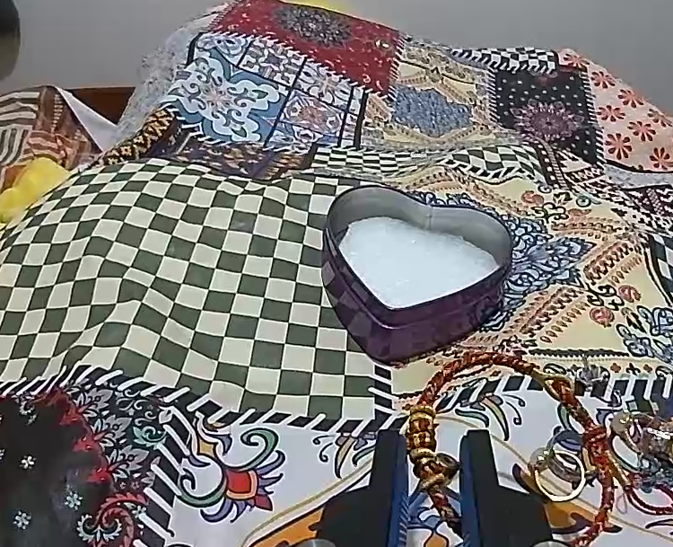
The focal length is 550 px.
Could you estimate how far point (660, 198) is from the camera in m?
0.57

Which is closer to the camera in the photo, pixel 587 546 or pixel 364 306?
pixel 587 546

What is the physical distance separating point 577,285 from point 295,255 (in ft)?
0.51

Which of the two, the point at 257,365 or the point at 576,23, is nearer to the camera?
the point at 257,365

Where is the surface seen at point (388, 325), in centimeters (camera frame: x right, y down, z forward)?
(2.3, 2.3, 24.5)

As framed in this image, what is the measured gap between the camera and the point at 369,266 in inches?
10.95

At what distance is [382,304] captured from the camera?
0.24 metres

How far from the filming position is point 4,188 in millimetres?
755

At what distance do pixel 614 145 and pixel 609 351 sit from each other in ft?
1.69

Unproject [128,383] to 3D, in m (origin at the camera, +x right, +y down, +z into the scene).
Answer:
(-0.087, 0.043, 0.214)

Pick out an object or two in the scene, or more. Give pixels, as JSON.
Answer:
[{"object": "braided bracelet", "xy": [422, 427]}]

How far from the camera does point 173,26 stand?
1.37 metres

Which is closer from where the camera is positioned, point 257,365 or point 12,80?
point 257,365

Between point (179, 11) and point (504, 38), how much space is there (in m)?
0.89

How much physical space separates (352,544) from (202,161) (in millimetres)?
343

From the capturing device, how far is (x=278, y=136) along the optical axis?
0.51 m

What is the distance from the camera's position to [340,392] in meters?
0.24

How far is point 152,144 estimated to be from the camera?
1.380 feet
